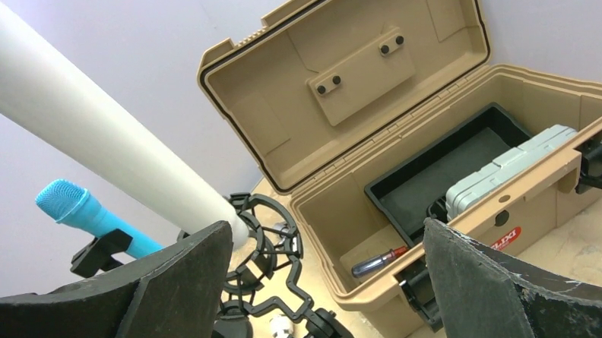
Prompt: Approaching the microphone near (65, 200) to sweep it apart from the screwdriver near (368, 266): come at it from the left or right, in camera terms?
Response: right

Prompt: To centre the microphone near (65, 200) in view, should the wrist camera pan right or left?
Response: left

